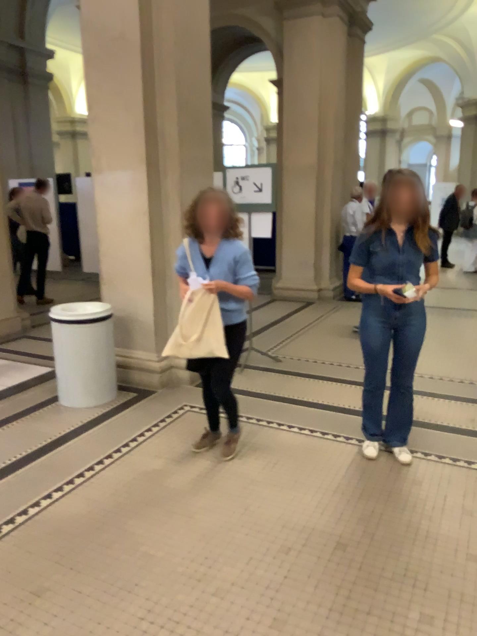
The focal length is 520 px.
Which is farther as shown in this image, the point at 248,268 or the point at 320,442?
the point at 320,442

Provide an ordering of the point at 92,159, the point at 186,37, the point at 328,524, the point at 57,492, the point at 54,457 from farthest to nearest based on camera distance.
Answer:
the point at 92,159
the point at 186,37
the point at 54,457
the point at 57,492
the point at 328,524

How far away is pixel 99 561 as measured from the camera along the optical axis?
226 centimetres

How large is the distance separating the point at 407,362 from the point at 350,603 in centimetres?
144

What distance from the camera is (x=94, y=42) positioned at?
155 inches

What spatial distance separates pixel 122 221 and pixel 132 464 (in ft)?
6.58

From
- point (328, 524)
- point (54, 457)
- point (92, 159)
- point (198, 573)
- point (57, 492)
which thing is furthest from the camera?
point (92, 159)

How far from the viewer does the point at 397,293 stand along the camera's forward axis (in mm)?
2850

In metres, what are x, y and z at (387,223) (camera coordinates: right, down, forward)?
(0.81, -0.50, 2.85)

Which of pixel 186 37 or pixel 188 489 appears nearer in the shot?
pixel 188 489

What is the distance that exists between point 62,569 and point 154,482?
0.73 meters

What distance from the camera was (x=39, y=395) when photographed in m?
4.16

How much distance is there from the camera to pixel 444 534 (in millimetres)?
2412

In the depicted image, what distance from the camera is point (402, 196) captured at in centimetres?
274

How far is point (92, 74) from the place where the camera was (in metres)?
4.05

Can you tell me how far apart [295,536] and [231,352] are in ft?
3.42

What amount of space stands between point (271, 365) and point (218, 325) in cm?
192

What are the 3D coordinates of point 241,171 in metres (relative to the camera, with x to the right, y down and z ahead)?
(0.01, -1.28, 4.63)

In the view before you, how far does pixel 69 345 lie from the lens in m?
3.87

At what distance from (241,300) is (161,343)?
1.53 meters

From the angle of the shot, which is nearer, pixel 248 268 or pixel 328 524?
pixel 328 524

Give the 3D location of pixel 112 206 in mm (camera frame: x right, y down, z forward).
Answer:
(-1028, -885, 4215)

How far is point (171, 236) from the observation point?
13.6 feet
